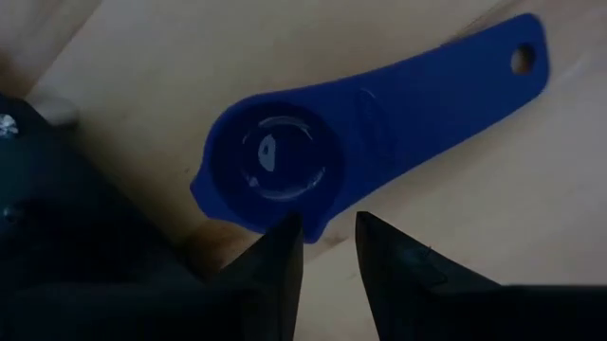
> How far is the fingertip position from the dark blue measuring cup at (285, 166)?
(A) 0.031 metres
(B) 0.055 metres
A
